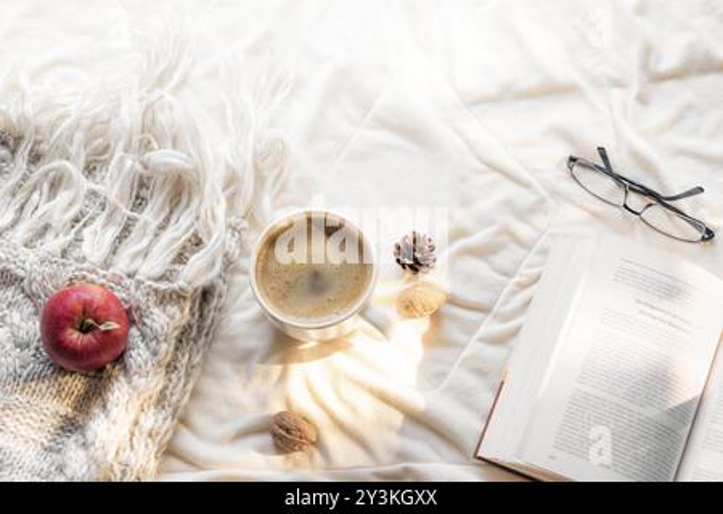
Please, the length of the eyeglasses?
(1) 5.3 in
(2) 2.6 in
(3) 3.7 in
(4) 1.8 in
(1) 5.3 in
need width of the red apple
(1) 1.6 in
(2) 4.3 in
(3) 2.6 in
(3) 2.6 in
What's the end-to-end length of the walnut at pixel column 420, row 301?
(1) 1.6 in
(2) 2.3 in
(1) 1.6 in
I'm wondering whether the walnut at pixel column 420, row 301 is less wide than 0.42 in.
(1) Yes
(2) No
(2) No
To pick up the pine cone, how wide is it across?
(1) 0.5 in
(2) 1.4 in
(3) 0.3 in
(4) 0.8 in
(2) 1.4 in
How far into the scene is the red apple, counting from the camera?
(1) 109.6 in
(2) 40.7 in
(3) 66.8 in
(2) 40.7 in
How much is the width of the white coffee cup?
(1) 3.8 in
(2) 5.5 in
(1) 3.8 in
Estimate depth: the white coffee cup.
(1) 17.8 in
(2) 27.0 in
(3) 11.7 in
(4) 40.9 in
(4) 40.9 in
